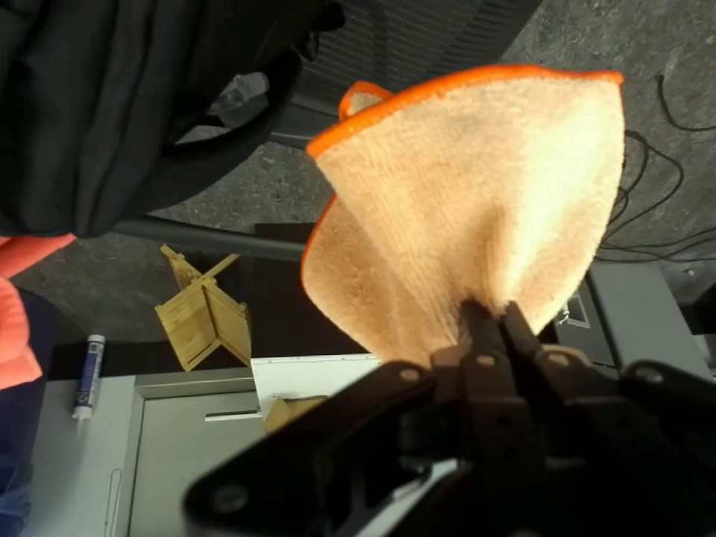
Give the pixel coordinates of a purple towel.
This image doesn't seem to have a purple towel in it.
Depth to pixel (244, 354), please. Answer in a sentence.
I'd estimate 6.5 feet.
how about the orange towel near (464, 186), is it farther than 0.28 feet from the camera
True or false?
True
